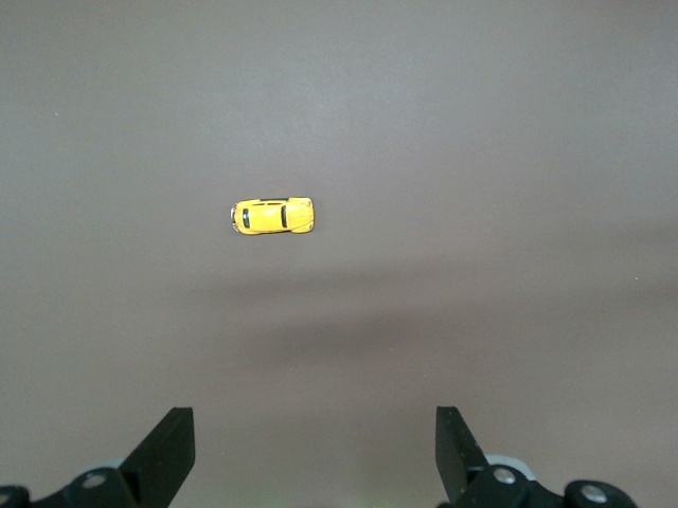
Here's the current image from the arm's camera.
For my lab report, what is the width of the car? 1.7 in
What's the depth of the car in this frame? 21.2 in
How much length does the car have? 4.3 in
